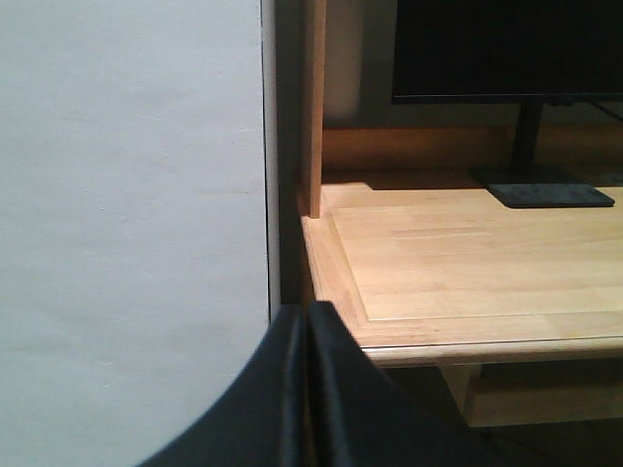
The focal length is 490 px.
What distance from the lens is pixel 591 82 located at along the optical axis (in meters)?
0.749

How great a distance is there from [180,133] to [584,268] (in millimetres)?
539

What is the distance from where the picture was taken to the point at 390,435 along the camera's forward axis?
0.067m

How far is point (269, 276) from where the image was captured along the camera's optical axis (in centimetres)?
76.9

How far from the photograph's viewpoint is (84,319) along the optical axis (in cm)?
76.9

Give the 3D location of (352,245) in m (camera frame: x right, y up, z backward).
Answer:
(0.055, -0.016, -0.656)

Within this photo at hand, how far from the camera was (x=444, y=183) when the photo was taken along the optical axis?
876mm

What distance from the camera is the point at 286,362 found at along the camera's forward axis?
3.50 inches

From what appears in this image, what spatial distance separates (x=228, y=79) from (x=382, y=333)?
378mm

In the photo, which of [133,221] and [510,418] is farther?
[133,221]

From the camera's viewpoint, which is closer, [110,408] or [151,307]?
[151,307]

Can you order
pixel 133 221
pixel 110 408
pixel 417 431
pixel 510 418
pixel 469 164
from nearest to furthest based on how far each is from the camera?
pixel 417 431 → pixel 510 418 → pixel 133 221 → pixel 110 408 → pixel 469 164

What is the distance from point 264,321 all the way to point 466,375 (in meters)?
0.371

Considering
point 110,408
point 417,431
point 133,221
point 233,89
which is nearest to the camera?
point 417,431

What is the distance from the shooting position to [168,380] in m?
0.834

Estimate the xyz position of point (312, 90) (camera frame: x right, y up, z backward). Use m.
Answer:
(0.002, 0.190, -0.649)

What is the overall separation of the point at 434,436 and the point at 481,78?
0.744 metres

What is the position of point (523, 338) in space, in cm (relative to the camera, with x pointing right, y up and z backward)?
(20.2, -10.0, -48.3)

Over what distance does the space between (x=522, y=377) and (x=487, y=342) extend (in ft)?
0.247

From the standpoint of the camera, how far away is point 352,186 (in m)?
0.859

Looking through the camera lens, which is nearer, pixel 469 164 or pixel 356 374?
pixel 356 374

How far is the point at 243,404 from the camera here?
76 mm

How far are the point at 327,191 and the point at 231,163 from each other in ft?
0.695
